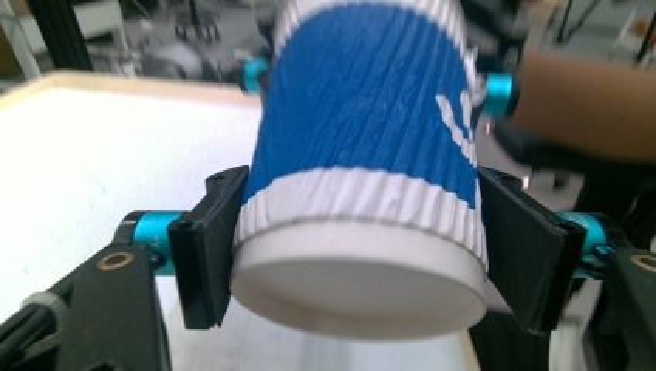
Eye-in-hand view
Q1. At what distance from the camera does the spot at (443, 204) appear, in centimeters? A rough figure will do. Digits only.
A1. 7

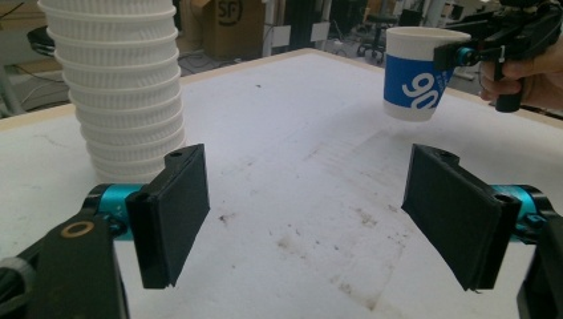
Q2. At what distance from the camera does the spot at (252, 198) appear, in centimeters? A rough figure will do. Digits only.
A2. 25

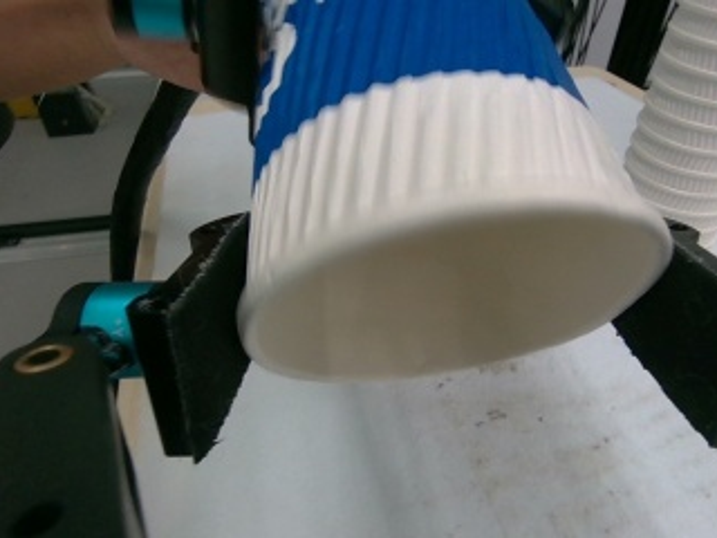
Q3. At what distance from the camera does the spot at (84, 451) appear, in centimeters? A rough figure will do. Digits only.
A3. 5

